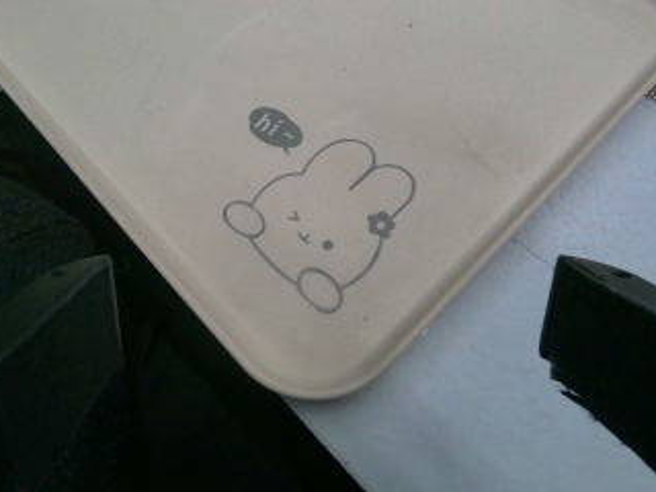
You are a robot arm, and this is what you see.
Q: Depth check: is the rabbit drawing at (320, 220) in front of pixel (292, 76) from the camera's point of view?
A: Yes.
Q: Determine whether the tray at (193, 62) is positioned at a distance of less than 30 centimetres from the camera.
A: Yes.
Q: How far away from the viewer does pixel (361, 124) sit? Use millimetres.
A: It's about 213 millimetres away.
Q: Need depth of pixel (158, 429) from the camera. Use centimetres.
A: About 17.9 centimetres.
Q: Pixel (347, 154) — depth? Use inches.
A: I'd say 8.1 inches.
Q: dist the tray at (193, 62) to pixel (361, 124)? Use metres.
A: Straight line: 0.103 metres.
